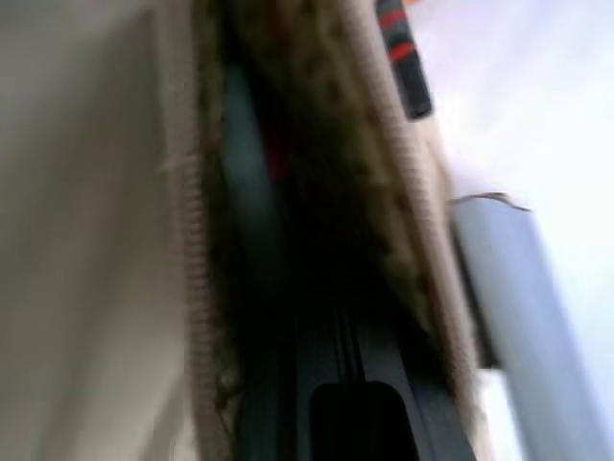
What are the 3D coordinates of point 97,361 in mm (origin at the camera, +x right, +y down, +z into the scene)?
(-55, 36, 101)

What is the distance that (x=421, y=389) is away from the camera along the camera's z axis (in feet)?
0.187

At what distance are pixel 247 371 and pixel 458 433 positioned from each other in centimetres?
3.1

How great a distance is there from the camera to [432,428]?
5.3cm

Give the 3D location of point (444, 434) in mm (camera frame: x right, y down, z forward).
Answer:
(20, 29, 53)

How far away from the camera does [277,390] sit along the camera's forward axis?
0.056 m

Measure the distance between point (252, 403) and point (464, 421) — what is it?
32 millimetres

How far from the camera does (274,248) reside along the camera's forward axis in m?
0.081

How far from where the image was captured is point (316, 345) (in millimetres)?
60

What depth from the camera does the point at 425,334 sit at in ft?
0.209

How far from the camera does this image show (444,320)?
6.3cm

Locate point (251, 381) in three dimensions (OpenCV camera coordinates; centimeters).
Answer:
(-0.7, 2.3, 5.6)

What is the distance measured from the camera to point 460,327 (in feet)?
0.204

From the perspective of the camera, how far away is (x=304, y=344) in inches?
2.39
